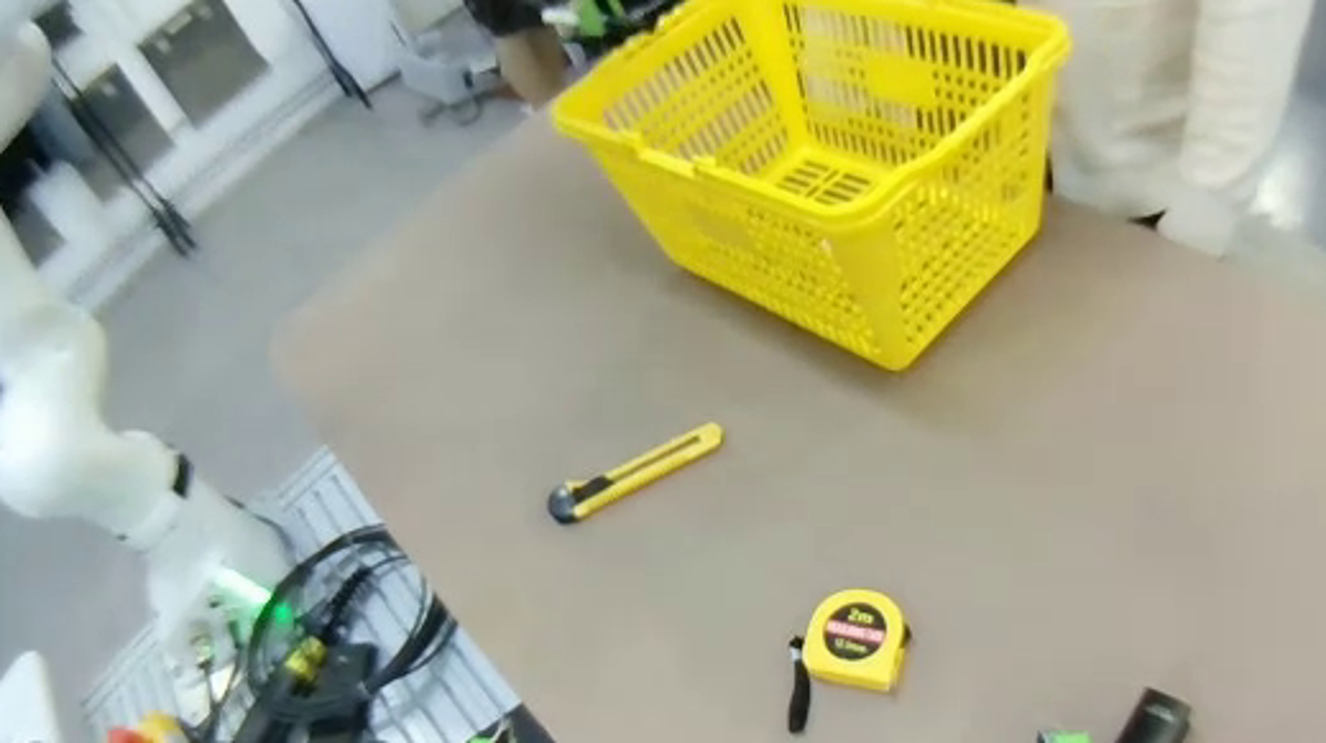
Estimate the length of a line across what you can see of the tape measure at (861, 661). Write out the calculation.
Real span ≈ 6.8 cm
Opposite edges: (793, 661), (903, 661)
Apparent span = 903 − 793 = 110 px
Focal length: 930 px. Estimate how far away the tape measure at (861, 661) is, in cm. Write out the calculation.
Distance = focal length × real span ÷ apparent span = 930 × 6.8 ÷ 110 = 57.5 cm
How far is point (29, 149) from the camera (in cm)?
309.7
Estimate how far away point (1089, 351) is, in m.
0.646
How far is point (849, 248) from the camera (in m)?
0.552
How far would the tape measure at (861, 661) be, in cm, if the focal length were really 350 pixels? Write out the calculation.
Distance = focal length × real span ÷ apparent span = 350 × 6.8 ÷ 110 = 21.6 cm
